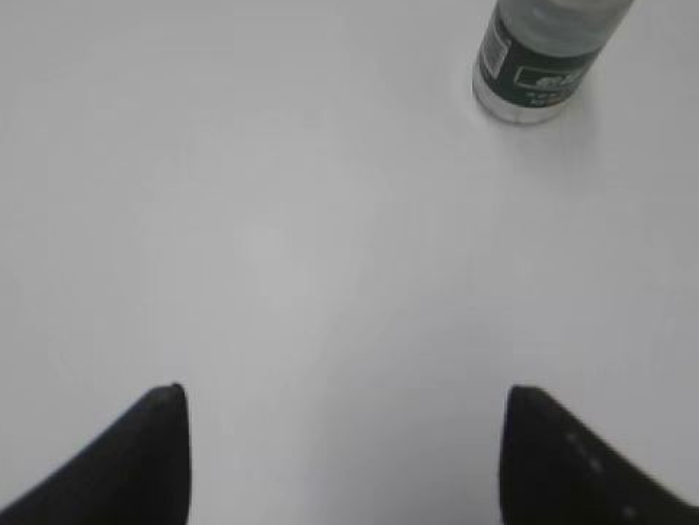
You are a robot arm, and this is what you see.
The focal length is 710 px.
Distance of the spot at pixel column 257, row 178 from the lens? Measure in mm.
I'd estimate 405 mm.

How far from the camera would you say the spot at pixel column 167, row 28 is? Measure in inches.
The camera is 17.0 in from the spot at pixel column 167, row 28.

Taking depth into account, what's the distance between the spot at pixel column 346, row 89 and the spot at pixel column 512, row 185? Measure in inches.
roughly 4.4 in

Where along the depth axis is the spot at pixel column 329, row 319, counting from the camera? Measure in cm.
Its depth is about 38.2 cm.

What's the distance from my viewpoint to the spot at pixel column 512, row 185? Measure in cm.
40.4 cm, roughly.

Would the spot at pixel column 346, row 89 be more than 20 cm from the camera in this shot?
yes

